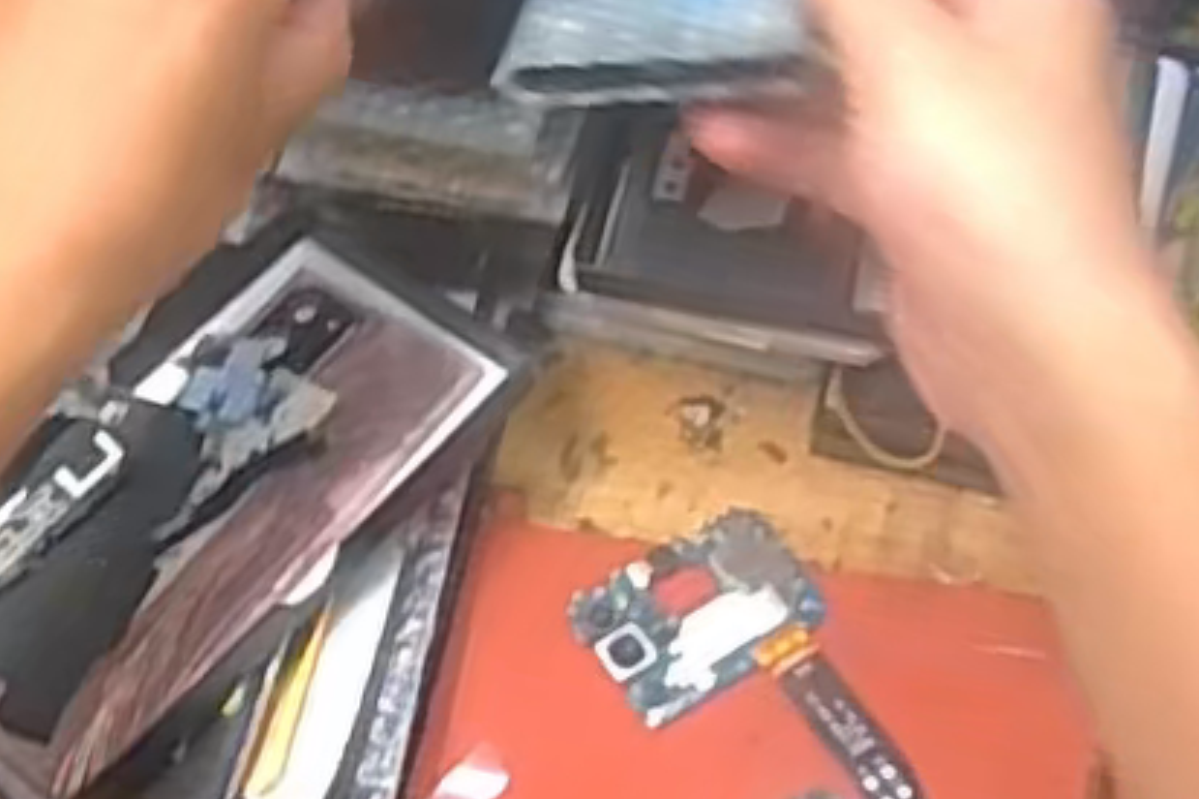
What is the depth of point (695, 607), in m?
0.487
